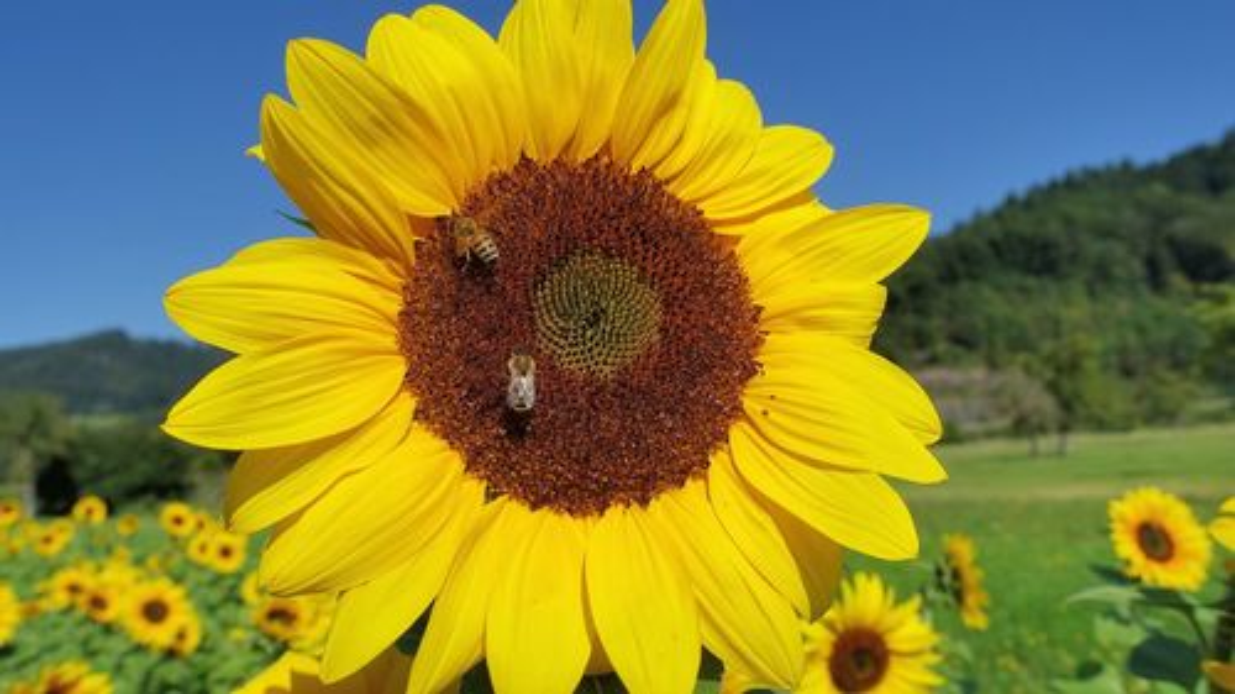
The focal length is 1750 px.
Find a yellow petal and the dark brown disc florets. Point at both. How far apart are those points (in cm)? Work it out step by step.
Yellow petal: pixel (290, 393), depth ≈ 37.4 cm
Dark brown disc florets: pixel (581, 334), depth ≈ 40.1 cm
Gap across the image ≈ 6.3 cm
Depth gap = 40.1 − 37.4 = 2.7 cm
Distance = √(gap across the image² + depth gap²) = √(6.3² + 2.7²) = 6.9 cm
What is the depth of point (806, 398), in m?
0.392
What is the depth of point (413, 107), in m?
0.379
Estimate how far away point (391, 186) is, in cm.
38.2
